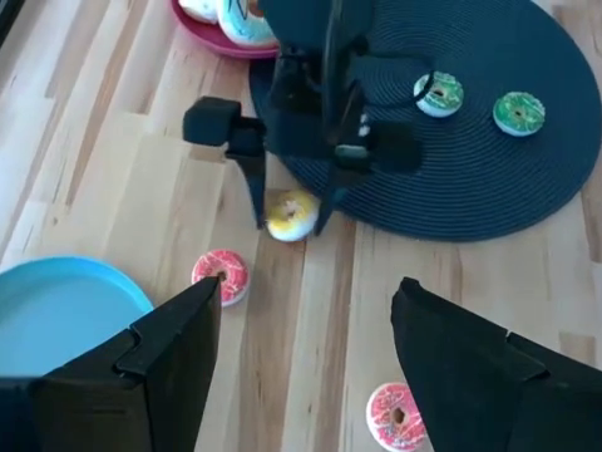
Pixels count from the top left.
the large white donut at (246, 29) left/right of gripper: left
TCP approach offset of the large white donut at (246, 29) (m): 0.364
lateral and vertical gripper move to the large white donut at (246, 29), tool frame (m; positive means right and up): [-0.042, 0.107]
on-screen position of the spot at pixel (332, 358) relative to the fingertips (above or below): below
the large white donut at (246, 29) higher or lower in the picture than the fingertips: higher
